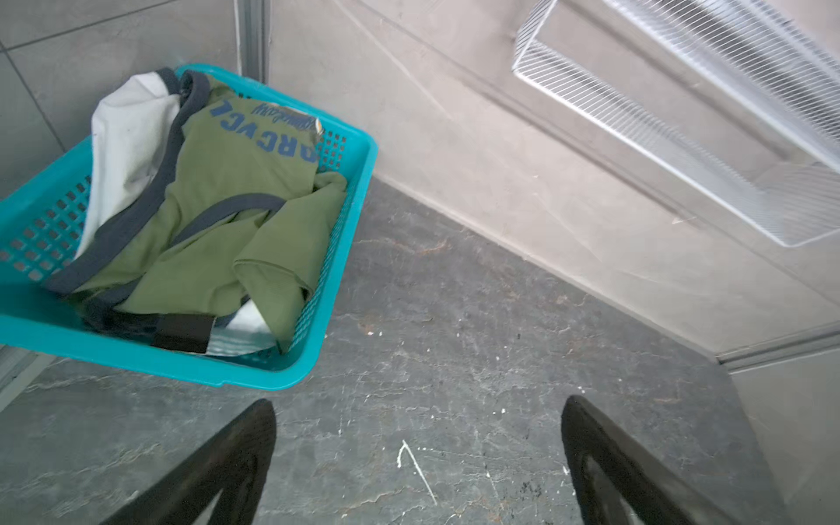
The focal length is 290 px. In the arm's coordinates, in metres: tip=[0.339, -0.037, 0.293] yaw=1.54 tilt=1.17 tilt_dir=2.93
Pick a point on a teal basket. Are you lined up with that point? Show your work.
Teal basket: pixel (136, 358)
Where the gripper would land, going straight down: (311, 477)
Error right in the image: about -0.147 m
Error up in the image: about 0.057 m
Image right, in the arm's axes = (cos(yaw), sin(yaw)) = (cos(1.54), sin(1.54)) = (0.031, 1.000)
Image up, in the arm's axes = (-sin(yaw), cos(yaw)) = (-1.000, 0.031)
Move = error right * image right + error up * image up = -0.147 * (0.031, 1.000) + 0.057 * (-1.000, 0.031) = (-0.062, -0.145) m
Target = tip + move = (0.339, -0.037) + (-0.062, -0.145) = (0.277, -0.182) m
Distance to move = sqrt((-0.062)^2 + (-0.145)^2) = 0.158 m
Lined up (within 0.02 m)? 0.158 >= 0.02, so no
